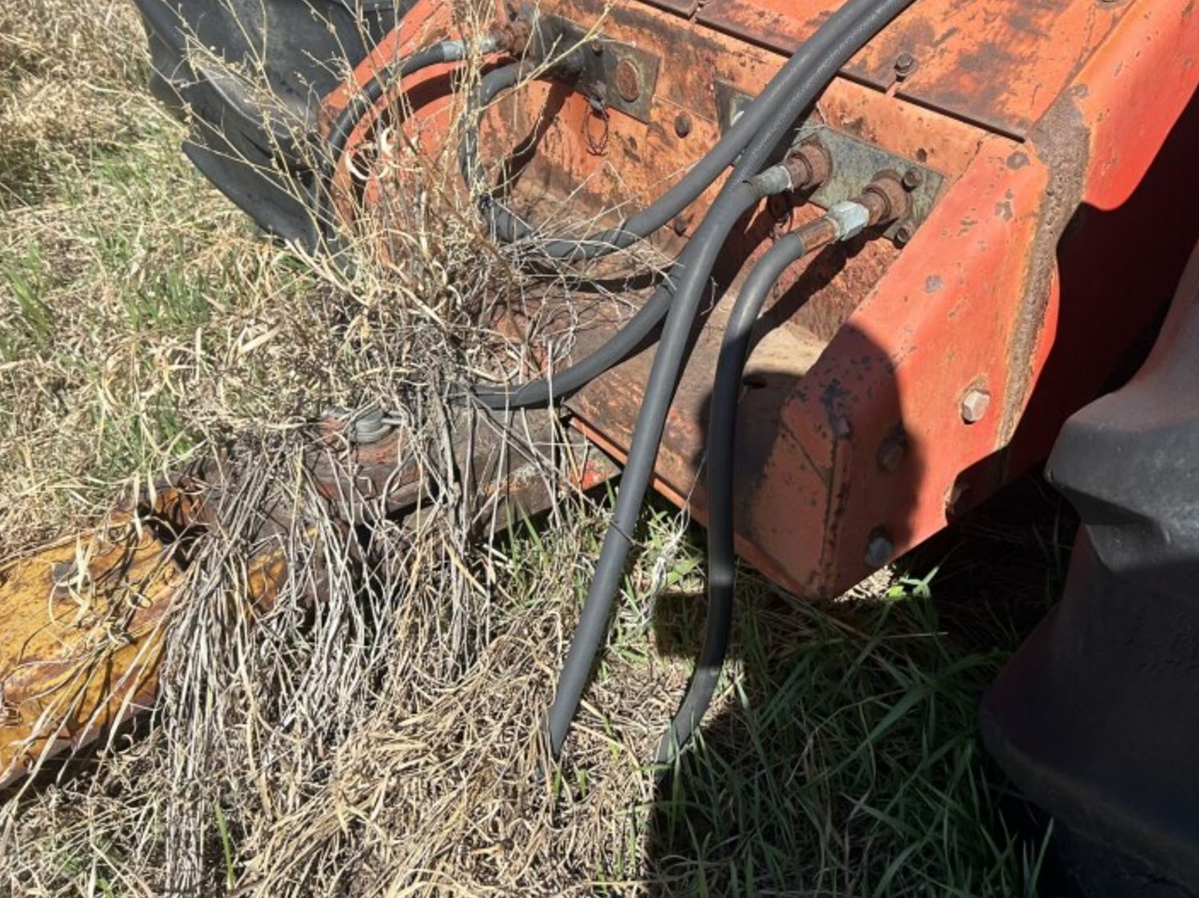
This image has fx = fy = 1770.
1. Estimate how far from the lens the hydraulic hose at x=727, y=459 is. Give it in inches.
The depth is 57.7 inches.
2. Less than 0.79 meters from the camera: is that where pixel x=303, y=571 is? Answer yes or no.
no
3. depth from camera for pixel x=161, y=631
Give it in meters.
Pixel x=161, y=631 sits about 1.571 meters away.
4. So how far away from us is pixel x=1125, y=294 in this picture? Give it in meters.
It's 1.607 meters away.
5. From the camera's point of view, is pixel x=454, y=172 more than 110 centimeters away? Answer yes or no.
yes
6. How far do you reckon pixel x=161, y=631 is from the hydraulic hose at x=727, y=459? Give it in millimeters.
I get 540 millimeters.
